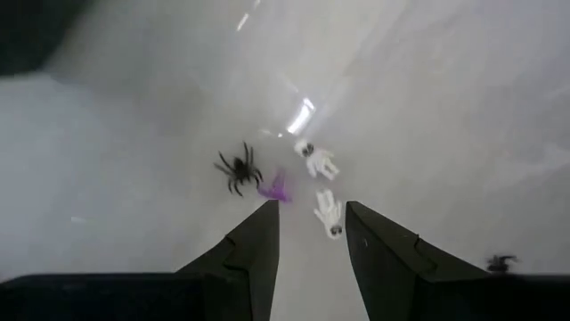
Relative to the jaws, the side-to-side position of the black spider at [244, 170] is 3.9 cm left.
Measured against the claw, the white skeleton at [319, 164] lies right.
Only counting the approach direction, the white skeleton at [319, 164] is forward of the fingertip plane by 8.7 cm.
